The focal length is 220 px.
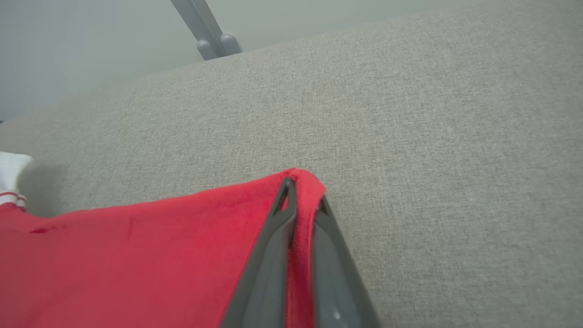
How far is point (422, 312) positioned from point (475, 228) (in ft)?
0.190

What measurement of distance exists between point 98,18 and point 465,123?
2.498 feet

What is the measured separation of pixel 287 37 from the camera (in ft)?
1.813

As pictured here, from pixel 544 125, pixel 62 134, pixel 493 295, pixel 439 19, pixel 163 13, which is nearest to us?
pixel 493 295

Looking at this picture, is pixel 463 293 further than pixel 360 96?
No

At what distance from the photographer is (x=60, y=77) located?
0.666 metres

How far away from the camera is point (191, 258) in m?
0.146

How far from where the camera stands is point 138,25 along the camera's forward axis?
534mm

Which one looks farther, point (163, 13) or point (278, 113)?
point (163, 13)

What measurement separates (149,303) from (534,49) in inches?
14.04

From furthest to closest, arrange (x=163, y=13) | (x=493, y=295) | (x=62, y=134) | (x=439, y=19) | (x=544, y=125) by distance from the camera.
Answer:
1. (x=163, y=13)
2. (x=62, y=134)
3. (x=439, y=19)
4. (x=544, y=125)
5. (x=493, y=295)

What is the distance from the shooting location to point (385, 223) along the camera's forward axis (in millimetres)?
141

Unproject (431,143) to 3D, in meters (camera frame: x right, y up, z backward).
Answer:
(0.100, 0.014, -0.160)

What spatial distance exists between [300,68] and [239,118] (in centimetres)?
8.4

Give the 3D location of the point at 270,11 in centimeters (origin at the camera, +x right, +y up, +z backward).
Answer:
(-4.8, 34.6, -50.5)

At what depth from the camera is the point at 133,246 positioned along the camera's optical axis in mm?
160

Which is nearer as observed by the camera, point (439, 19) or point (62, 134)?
point (439, 19)

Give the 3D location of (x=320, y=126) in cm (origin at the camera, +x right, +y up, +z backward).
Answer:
(2.4, 3.1, -18.8)

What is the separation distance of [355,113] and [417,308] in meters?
0.139

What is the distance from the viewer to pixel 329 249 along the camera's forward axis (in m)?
0.067

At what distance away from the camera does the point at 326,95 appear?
205mm

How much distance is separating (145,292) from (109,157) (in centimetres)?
16.0

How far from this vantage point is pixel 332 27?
0.526 metres
